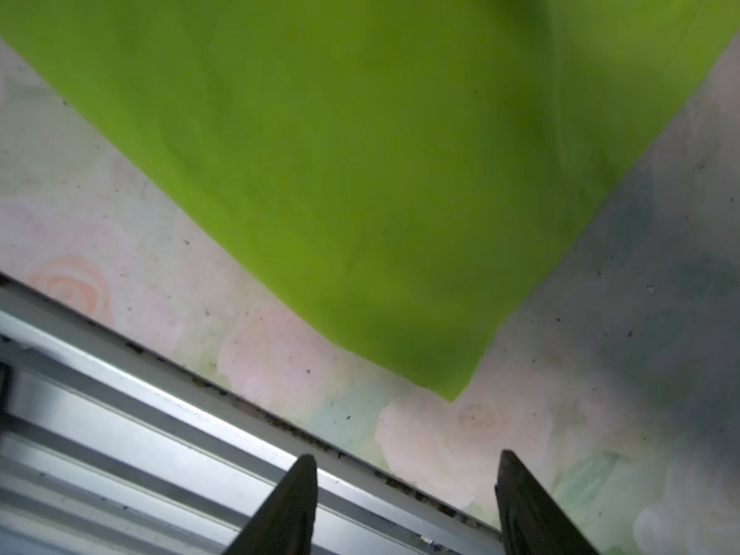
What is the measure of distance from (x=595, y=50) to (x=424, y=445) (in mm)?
185

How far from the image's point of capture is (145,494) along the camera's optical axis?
0.155 m

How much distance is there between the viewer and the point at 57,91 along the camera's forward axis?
0.125 m

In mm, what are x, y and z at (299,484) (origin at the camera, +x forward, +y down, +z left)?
(81, 50, 18)

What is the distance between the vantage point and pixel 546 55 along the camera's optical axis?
125mm

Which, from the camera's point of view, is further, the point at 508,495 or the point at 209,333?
the point at 209,333

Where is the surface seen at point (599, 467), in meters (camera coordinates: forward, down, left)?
(0.164, 0.103, -0.133)

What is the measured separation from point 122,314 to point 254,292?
2.09 inches

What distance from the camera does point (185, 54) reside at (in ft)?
0.406

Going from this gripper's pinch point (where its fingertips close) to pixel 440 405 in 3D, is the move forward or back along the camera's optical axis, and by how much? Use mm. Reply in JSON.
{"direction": "forward", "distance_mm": 61}

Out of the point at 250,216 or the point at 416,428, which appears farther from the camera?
the point at 416,428

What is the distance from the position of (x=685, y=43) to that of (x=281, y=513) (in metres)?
0.221

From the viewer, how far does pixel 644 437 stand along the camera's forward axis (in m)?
0.162

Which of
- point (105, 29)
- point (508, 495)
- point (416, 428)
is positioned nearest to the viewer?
point (508, 495)

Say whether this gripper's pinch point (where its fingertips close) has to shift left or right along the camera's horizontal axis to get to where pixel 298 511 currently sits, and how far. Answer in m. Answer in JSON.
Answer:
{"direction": "left", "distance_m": 0.027}

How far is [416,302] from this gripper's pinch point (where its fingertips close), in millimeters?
68

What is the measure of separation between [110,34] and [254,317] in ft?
0.346

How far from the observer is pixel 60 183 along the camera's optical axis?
131 mm

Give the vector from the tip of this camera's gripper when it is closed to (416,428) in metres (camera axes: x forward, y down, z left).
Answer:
(0.063, 0.018, -0.015)

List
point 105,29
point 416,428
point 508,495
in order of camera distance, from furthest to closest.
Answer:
1. point 416,428
2. point 105,29
3. point 508,495

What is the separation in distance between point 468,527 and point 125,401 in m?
0.182

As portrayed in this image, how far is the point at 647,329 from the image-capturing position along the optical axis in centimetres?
14.9

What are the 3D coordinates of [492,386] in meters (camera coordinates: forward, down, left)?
(0.152, 0.052, -0.063)

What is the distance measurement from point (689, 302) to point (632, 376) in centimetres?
4.7

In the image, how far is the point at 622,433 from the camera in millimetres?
160

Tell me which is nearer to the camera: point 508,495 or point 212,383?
point 508,495

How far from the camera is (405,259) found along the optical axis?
139 millimetres
